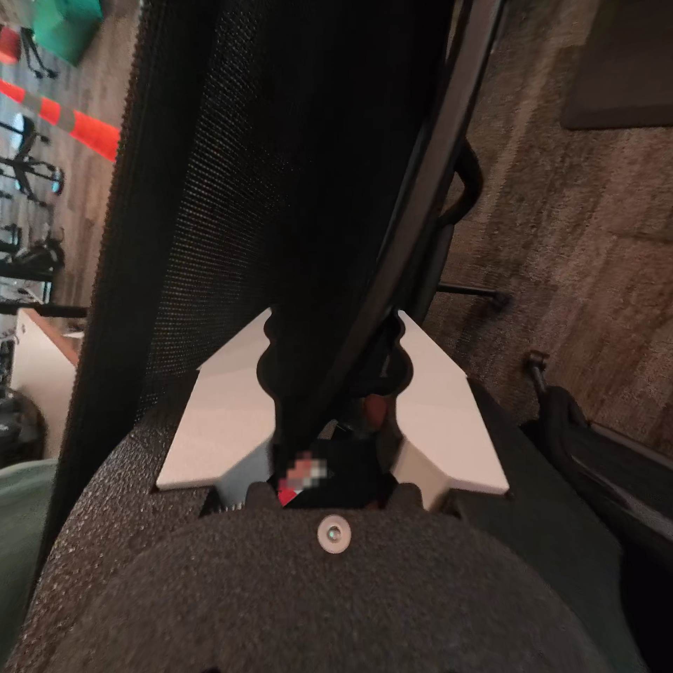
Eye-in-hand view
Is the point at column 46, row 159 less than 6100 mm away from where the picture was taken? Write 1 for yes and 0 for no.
1
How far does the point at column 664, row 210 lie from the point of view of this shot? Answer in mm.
Roughly 707 mm.
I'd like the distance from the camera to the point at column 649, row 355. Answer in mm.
Roughly 721 mm.
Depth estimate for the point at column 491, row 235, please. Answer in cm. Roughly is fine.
Roughly 90 cm.
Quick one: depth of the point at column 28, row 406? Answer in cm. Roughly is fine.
Roughly 99 cm.
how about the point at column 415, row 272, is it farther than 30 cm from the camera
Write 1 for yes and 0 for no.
0
